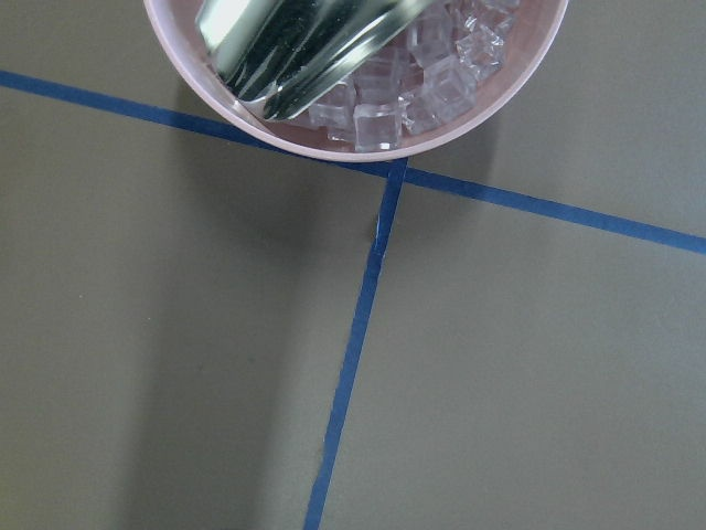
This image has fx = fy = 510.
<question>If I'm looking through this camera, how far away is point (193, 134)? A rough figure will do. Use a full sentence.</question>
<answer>In camera coordinates, point (193, 134) has a depth of 33 cm.</answer>
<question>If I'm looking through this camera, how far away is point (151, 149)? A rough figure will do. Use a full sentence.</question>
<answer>In camera coordinates, point (151, 149) has a depth of 33 cm.</answer>
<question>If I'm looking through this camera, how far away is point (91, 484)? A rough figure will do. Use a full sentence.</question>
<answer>In camera coordinates, point (91, 484) has a depth of 33 cm.</answer>
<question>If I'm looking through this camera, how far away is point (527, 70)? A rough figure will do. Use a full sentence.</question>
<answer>In camera coordinates, point (527, 70) has a depth of 23 cm.</answer>
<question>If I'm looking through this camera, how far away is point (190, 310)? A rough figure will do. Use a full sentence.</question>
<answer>In camera coordinates, point (190, 310) has a depth of 33 cm.</answer>
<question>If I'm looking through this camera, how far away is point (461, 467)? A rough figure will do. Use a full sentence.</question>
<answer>In camera coordinates, point (461, 467) has a depth of 33 cm.</answer>
